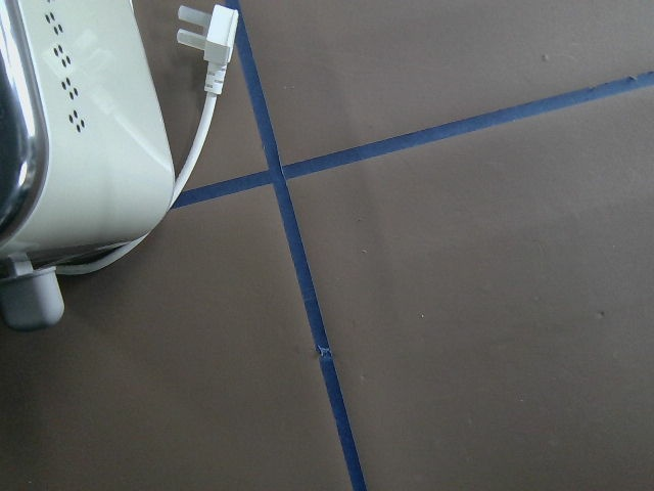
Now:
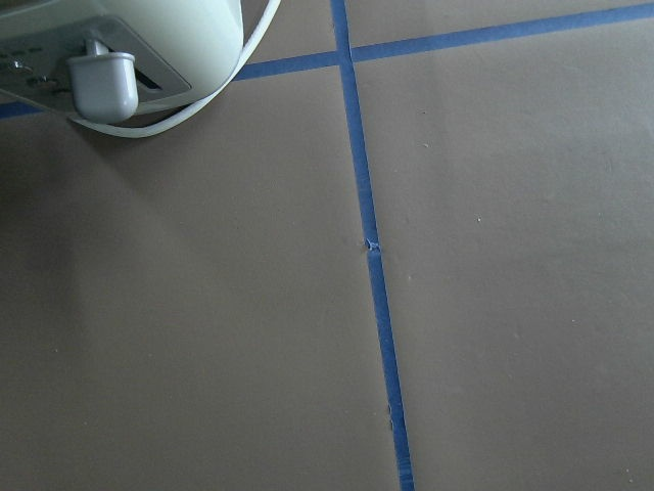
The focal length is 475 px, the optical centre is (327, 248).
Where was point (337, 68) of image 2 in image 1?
[271, 186]
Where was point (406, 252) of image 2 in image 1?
[356, 354]
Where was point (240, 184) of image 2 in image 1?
[190, 306]
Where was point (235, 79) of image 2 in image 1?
[172, 208]
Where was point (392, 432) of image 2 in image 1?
out of view
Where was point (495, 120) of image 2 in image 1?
[427, 220]
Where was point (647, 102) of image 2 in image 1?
[571, 188]
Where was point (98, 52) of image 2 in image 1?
[19, 273]
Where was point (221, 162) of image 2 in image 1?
[168, 287]
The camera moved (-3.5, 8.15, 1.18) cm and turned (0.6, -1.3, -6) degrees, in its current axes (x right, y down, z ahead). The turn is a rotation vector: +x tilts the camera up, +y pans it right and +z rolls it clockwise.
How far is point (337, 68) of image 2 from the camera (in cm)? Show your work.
Same point in image 1: (271, 186)
Lens distortion: small
Corrected for the turn = (271, 186) rotated by (-0.6, 1.3, 6) degrees = (288, 186)
Parallax in y = 186 − 68 = 118 px
Pixels from centre = 186 − 248 = -62 px
Depth = (focal length × move down − pixels from centre × move ahead) / parallax = (475 × 8.15 − (-62) × 1.18) / 118 = (3871.25 − (-73.16)) / 118 = 3944.41 / 118 = 33.4 cm
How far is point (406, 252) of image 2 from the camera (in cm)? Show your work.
Same point in image 1: (356, 354)
Lens distortion: small
Corrected for the turn = (356, 354) rotated by (-0.6, 1.3, 6) degrees = (355, 362)
Parallax in y = 362 − 252 = 110 px
Pixels from centre = 362 − 248 = 114 px
Depth = (focal length × move down − pixels from centre × move ahead) / parallax = (475 × 8.15 − 114 × 1.18) / 110 = (3871.25 − 134.52) / 110 = 3736.73 / 110 = 34.0 cm
